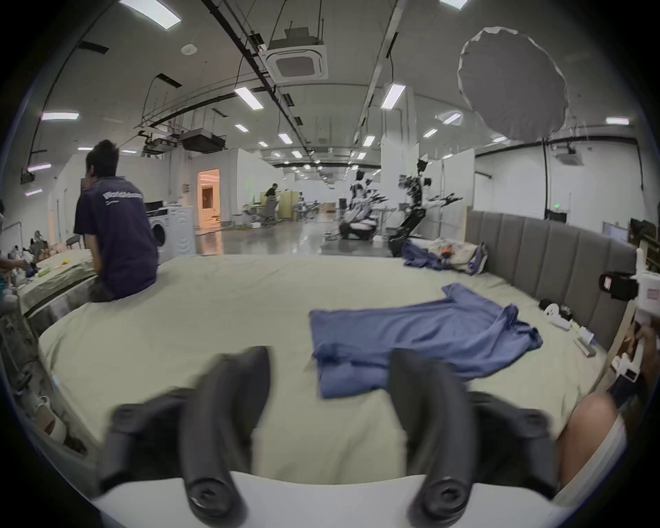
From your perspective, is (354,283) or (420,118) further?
(420,118)

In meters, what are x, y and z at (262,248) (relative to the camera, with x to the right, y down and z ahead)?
(-1.306, -0.320, 3.598)

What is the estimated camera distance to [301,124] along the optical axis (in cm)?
639.7

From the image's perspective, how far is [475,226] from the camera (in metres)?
0.977

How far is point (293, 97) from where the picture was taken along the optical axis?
5.135 meters

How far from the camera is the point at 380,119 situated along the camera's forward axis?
552.2cm

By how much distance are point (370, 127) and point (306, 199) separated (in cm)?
369.3

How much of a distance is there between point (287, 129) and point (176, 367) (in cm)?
816.8

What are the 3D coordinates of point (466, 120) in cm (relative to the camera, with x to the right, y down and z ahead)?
(513.5, -544.3, 479.1)

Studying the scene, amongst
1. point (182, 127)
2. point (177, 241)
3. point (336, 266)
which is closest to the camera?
point (336, 266)

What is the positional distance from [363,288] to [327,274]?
0.650ft

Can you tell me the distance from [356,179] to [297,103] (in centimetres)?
453.0

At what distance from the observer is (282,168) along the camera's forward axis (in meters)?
7.024

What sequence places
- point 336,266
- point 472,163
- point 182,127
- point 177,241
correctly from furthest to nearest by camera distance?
1. point 182,127
2. point 177,241
3. point 472,163
4. point 336,266

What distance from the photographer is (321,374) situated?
31.9cm

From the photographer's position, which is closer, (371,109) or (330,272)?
(330,272)

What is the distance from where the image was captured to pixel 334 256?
3.718ft

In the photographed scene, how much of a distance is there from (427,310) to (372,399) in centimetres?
35.6

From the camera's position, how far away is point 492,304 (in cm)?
51.4

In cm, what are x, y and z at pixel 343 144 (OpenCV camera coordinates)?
(57.4, -514.9, 732.5)

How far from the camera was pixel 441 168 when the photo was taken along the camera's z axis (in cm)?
297.2

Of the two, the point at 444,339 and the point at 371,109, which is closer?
the point at 444,339

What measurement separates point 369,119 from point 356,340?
7706 mm
